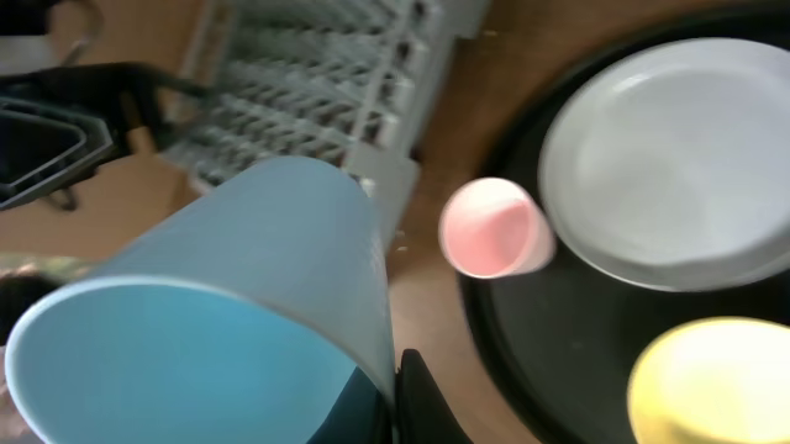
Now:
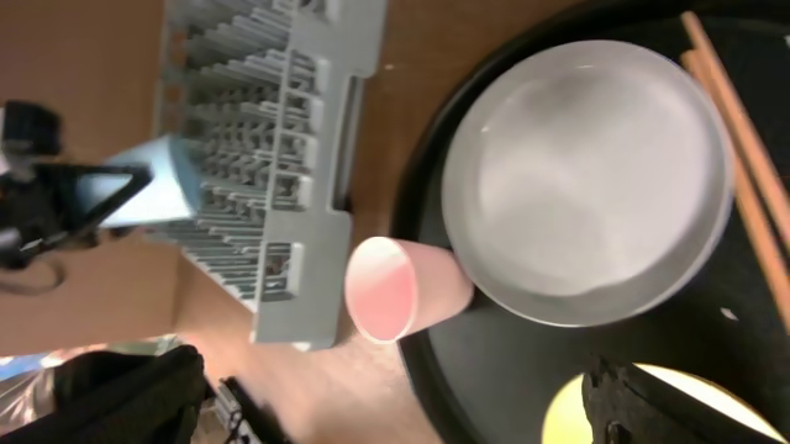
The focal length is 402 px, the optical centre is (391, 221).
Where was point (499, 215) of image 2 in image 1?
[594, 186]
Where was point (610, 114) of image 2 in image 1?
[731, 110]
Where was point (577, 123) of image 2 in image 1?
[694, 114]
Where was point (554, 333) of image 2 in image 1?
[634, 298]
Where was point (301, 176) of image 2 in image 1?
[387, 116]
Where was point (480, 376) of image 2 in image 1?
[543, 332]
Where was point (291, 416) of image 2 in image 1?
hidden
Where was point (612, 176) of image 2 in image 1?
[723, 165]
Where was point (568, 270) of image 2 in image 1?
[659, 243]
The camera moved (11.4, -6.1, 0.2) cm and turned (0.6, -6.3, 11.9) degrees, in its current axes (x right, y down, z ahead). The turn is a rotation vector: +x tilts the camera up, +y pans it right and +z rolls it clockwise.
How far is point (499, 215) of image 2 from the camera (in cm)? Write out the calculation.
Match in image 1: (594, 186)
Lens distortion: small
Corrected for the turn = (594, 186) rotated by (-0.6, 6.3, -11.9) degrees = (640, 140)
Shift in x = 640 - 499 = 141 px
Pixels from centre = 640 - 391 = 249 px
Depth = (focal length * move right - pixels from centre * move ahead) / shift = (402 * 11.4 - 249 * 0.2) / 141 = (4582.8 - 49.8) / 141 = 4533 / 141 = 32.1 cm
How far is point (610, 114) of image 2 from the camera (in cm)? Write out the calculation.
Match in image 1: (731, 110)
Lens distortion: small
Corrected for the turn = (731, 110) rotated by (-0.6, 6.3, -11.9) degrees = (778, 24)
Shift in x = 778 - 610 = 168 px
Pixels from centre = 778 - 391 = 387 px
Depth = (focal length * move right - pixels from centre * move ahead) / shift = (402 * 11.4 - 387 * 0.2) / 168 = (4582.8 - 77.4) / 168 = 4505.4 / 168 = 26.8 cm
